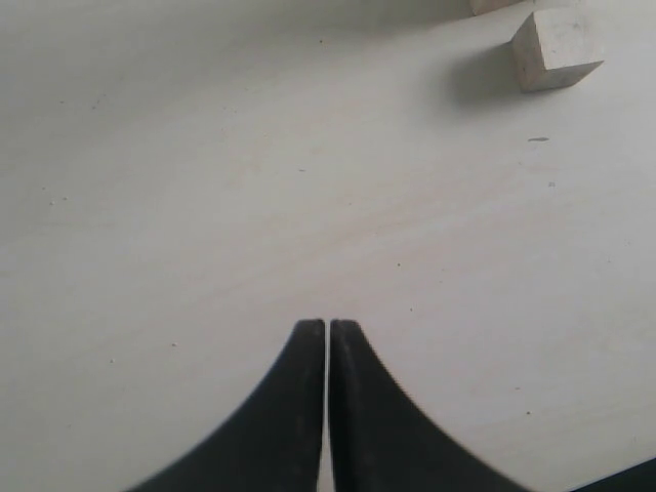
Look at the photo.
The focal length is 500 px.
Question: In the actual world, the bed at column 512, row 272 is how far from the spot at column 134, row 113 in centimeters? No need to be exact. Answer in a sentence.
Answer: This photo doesn't show any bed.

Question: Do you see a small cube anywhere?
Answer: Yes

Question: What's the depth of the spot at column 562, row 154 in this frame in centimeters? No need to be exact. Tell me briefly.
Answer: Approximately 35 cm.

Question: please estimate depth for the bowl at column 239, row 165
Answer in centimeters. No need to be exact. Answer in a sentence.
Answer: I can't answer that: there isn't a bowl in the photo.

